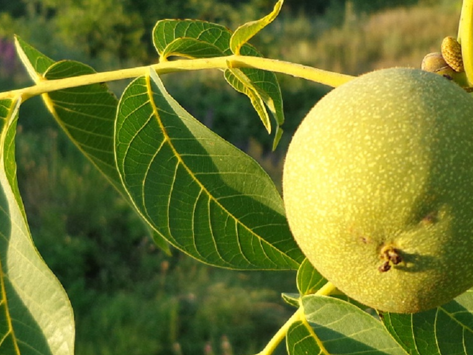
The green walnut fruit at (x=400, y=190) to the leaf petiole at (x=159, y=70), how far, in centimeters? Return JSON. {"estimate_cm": 8.4}
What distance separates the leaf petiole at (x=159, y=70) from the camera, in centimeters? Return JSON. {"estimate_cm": 29.0}
